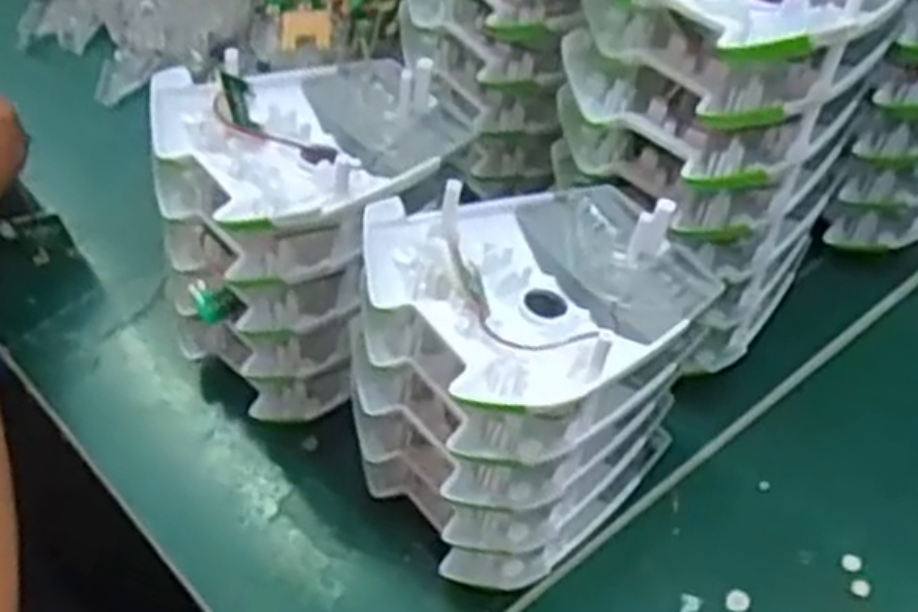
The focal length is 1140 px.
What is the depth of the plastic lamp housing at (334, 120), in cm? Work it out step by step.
Opposite edges: (150, 146), (472, 135)
Real span ≈ 12.5 cm
Span in the image = √((472 - 150)² + (146 - 135)²) = 322 px
Depth = focal length × real span / span in the image = 1140 × 12.5 / 322 = 44.3 cm
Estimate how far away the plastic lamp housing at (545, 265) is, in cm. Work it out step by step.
Opposite edges: (366, 308), (720, 282)
Real span ≈ 12.2 cm
Span in the image = √((720 - 366)² + (308 - 282)²) = 355 px
Depth = focal length × real span / span in the image = 1140 × 12.2 / 355 = 39.2 cm
